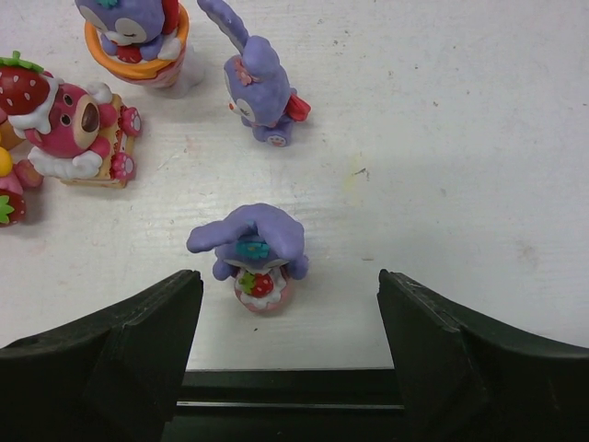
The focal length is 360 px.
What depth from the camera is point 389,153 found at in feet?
0.674

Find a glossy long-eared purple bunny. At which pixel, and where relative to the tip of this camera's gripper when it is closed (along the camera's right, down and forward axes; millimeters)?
[250, 247], offset (-13, -8, -11)

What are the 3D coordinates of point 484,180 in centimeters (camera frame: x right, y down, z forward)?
(10.7, -2.2, 20.0)

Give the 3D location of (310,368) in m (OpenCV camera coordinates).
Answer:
(0.009, 0.076, 0.184)

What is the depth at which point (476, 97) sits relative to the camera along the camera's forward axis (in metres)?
0.210

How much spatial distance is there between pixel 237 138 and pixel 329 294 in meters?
0.102

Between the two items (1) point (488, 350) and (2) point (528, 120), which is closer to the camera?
(1) point (488, 350)

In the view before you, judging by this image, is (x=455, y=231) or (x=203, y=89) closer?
(x=455, y=231)

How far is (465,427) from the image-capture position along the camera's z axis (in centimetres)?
7.9

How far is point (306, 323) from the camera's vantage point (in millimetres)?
188

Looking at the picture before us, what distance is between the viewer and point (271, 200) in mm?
202

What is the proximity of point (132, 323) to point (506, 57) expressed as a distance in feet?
0.798

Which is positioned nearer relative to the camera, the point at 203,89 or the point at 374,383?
the point at 374,383

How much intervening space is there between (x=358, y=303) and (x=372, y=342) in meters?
0.020

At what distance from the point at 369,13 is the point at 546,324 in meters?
0.204

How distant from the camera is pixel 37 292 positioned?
0.197 meters

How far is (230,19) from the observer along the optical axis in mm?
130

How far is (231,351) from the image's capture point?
0.613 ft
